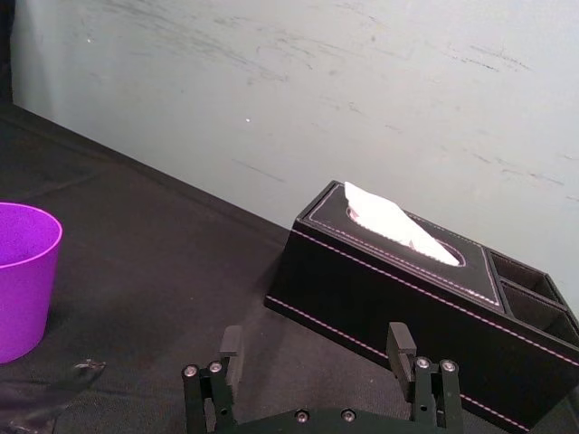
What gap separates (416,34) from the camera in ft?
1.819

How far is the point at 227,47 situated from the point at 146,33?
7.25 inches

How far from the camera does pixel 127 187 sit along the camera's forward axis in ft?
1.397

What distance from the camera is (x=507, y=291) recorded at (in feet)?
1.003

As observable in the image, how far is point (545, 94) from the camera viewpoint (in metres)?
0.527

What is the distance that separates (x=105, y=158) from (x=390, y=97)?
0.451 metres

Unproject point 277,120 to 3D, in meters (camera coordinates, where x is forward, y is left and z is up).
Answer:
(0.679, 0.030, 0.195)

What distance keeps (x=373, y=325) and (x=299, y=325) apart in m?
0.066

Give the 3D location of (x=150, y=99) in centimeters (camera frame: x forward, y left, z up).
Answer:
(75.4, 30.3, 26.2)

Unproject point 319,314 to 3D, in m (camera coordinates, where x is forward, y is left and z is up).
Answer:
(0.310, -0.023, -0.080)

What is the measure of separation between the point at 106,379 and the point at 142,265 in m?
0.117

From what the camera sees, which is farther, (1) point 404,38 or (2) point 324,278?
(1) point 404,38

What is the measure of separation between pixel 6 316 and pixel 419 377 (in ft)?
0.693

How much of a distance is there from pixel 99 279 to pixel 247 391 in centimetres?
15.3

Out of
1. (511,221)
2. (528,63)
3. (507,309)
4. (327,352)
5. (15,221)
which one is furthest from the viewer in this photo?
(511,221)

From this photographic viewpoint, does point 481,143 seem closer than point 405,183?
Yes

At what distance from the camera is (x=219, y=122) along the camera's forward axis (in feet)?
2.362

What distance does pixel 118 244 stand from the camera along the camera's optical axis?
1.104ft

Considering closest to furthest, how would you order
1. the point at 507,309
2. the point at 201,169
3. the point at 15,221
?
the point at 15,221 → the point at 507,309 → the point at 201,169

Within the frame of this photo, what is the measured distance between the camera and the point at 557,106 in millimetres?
528

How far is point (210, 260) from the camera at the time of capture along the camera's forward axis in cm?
35.8

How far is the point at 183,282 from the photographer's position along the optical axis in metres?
0.320

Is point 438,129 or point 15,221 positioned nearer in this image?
point 15,221
